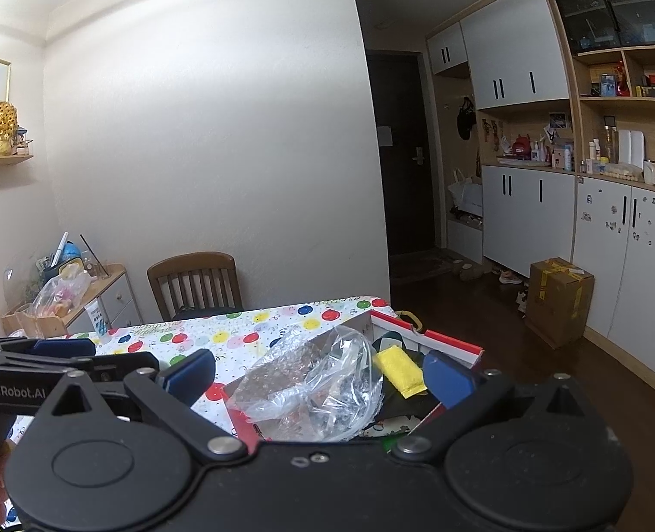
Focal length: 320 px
the depth at pixel x=509, y=298? Report lengths in meters.
around 2.18m
am i right that pixel x=429, y=86 is further from camera than pixel x=74, y=300
yep
How far off is pixel x=489, y=236 from pixel x=93, y=285? Report lengths in meters.
around 2.73m
I want to know how far pixel x=483, y=140 is from pixel x=509, y=298. Report lengths in meters.
around 1.30m
quick q: pixel x=489, y=236 farther from cam than pixel x=136, y=160?
yep
What's the z-distance of pixel x=93, y=285 from the camera? Report lengths in meters.
around 1.13m
Where along the depth axis is pixel x=483, y=140, counting from the camera? Report lengths in meters.
around 2.30m
